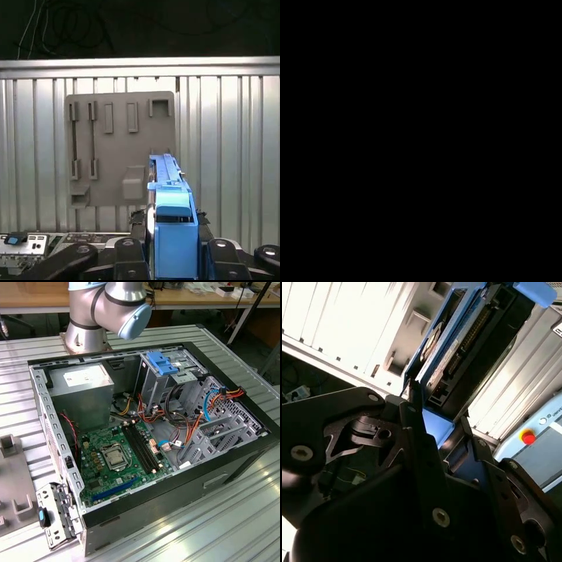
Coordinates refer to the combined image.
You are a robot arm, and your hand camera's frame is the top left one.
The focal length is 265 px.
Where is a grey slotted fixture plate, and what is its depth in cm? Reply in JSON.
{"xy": [114, 153], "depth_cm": 50.5}
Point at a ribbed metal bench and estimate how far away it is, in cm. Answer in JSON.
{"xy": [266, 160], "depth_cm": 50.7}
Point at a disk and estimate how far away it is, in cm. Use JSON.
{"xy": [170, 193], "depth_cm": 14.0}
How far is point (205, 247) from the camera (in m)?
0.117
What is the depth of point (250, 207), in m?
0.510
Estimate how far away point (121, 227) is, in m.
0.516
